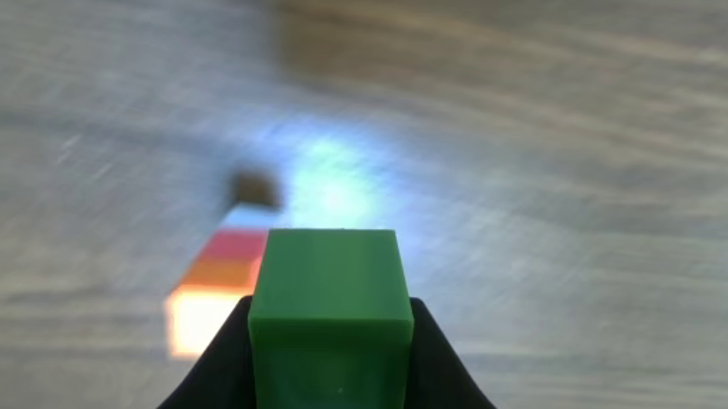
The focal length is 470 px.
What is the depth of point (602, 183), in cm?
22.1
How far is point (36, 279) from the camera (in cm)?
25.2
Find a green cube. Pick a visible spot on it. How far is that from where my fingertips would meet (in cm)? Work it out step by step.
Where the fingertips would meet: pixel (329, 324), depth: about 9.9 cm
Green cube: pixel (332, 310), depth: about 7.8 cm
Forward = object depth - fingertip depth = 7.8 - 9.9 = -2.1 cm
Right of the fingertips: about 0.0 cm
Down from the fingertips: about -0.9 cm
Straight-line distance = sqrt(forward^2 + right^2 + down^2) = sqrt((-2.1)^2 + 0.0^2 + (-0.9)^2) = 2.3 cm
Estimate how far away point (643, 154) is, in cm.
21.6
